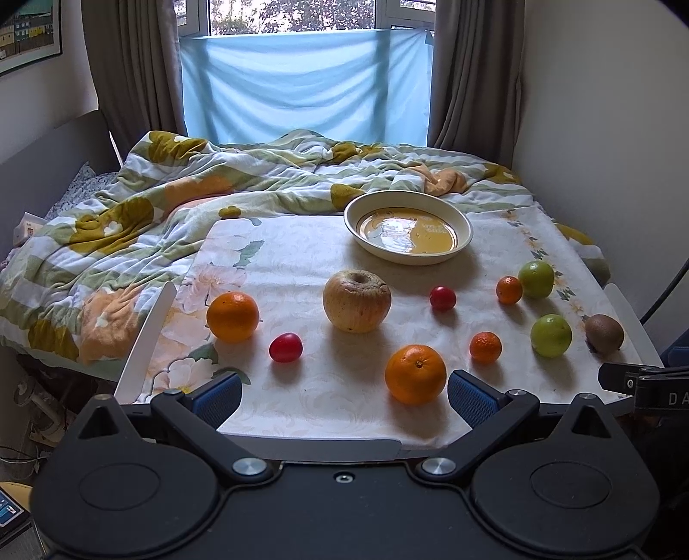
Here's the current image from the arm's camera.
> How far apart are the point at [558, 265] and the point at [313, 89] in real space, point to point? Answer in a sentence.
The vector from the point at [558, 265] to the point at [313, 89] has a length of 143.5 centimeters.
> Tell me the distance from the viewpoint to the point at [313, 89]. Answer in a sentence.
In this image, the depth of the point at [313, 89] is roughly 134.5 centimeters.
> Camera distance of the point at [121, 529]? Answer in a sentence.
Relative to the camera, the point at [121, 529] sits at a depth of 3.4 centimeters.
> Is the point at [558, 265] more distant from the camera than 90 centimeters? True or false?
false
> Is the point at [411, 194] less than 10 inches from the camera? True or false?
false
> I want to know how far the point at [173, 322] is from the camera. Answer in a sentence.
The estimated depth of the point at [173, 322] from the camera is 35.0 centimeters.
